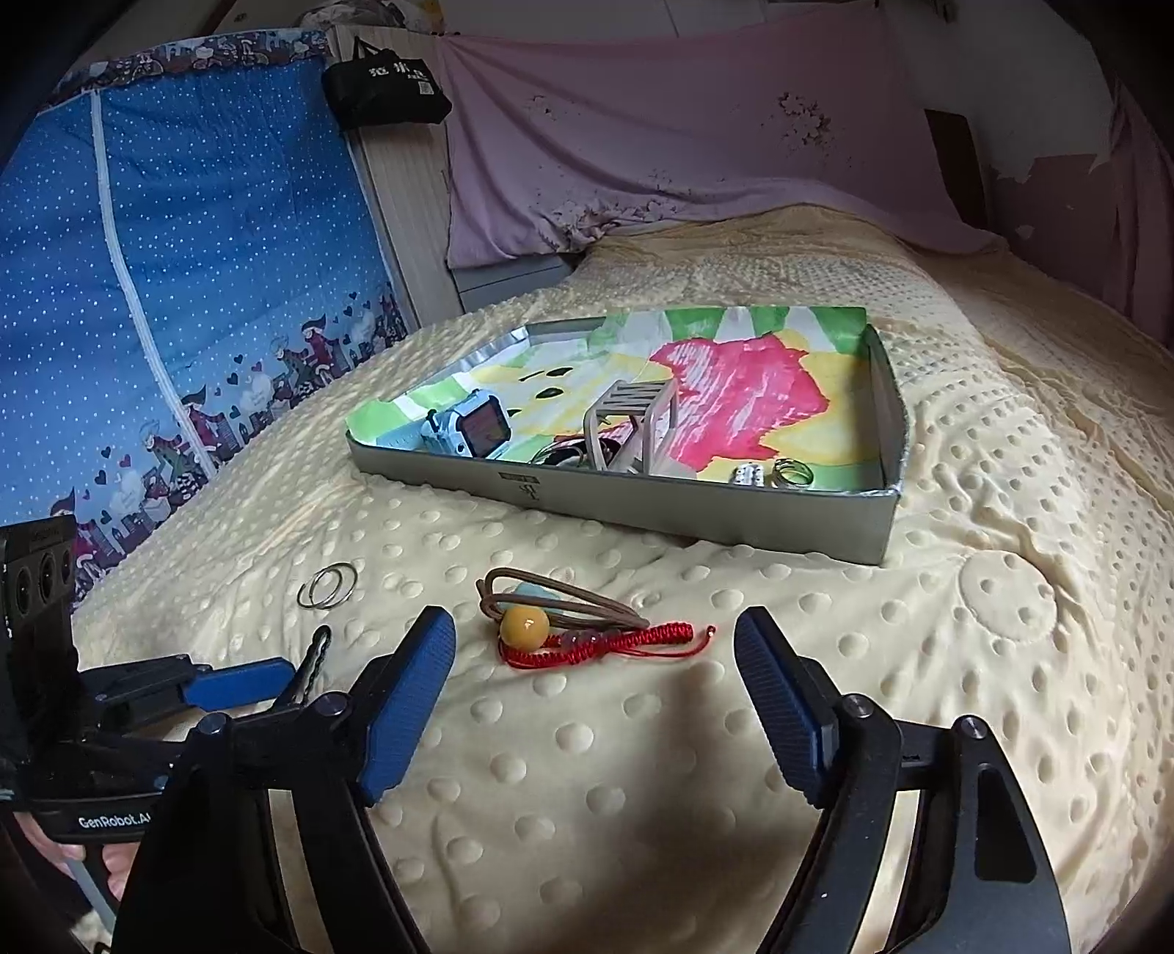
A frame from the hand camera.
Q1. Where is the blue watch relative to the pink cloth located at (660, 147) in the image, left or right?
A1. Left.

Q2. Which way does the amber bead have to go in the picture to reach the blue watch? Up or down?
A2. Up.

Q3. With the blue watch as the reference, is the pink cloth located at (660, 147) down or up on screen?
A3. Up.

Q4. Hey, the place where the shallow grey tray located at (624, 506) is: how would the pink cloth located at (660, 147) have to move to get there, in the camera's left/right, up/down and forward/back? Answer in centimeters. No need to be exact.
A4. Left 22 centimetres, then down 115 centimetres, then back 96 centimetres.

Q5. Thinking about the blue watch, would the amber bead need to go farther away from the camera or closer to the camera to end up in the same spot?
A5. Farther.

